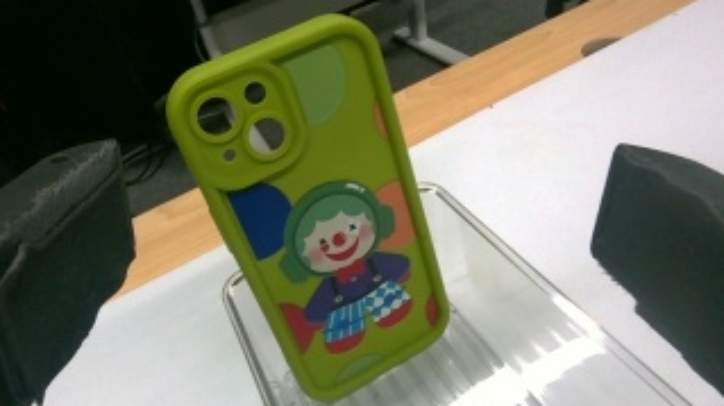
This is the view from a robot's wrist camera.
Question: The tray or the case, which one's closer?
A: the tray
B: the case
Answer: B

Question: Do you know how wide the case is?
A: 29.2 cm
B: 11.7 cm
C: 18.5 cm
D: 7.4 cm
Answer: D

